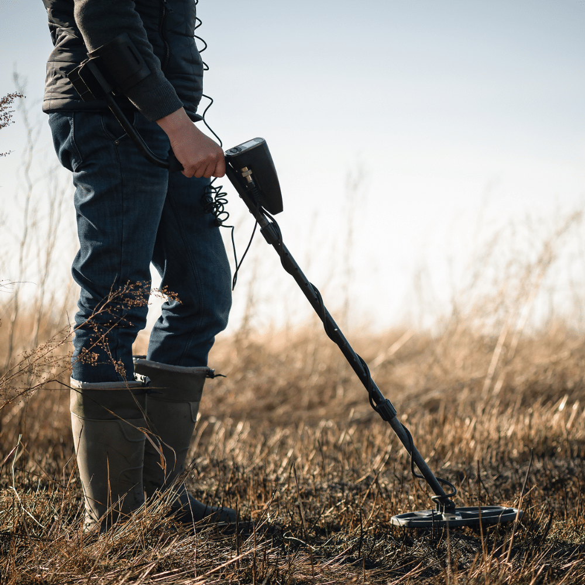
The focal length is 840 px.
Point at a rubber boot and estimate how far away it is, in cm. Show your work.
Pixel: (175, 436)
Edge pixels: (164, 364), (188, 523)
Apparent size = sqrt((188 - 164)^2 + (523 - 364)^2) = 161 px
Real size: about 37.6 cm
Distance = focal length * real size / apparent size = 840 * 37.6 / 161 = 196.2 cm
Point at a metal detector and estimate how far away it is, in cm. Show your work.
Pixel: (261, 205)
Edge pixels: (110, 44), (482, 525)
Apparent size = sqrt((482 - 110)^2 + (525 - 44)^2) = 608 px
Real size: about 133.8 cm
Distance = focal length * real size / apparent size = 840 * 133.8 / 608 = 184.9 cm
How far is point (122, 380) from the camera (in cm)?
178.3
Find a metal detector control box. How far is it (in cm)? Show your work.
Pixel: (257, 171)
Edge pixels: (241, 144), (279, 212)
Apparent size = sqrt((279 - 241)^2 + (212 - 144)^2) = 78 px
Real size: about 17.4 cm
Distance = focal length * real size / apparent size = 840 * 17.4 / 78 = 187.4 cm
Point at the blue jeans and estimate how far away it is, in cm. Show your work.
Pixel: (136, 240)
Edge pixels: (105, 112), (164, 362)
Apparent size = sqrt((164 - 105)^2 + (362 - 112)^2) = 257 px
Real size: about 54.5 cm
Distance = focal length * real size / apparent size = 840 * 54.5 / 257 = 178.1 cm
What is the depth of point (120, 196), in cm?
175.1
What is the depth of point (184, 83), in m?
1.870
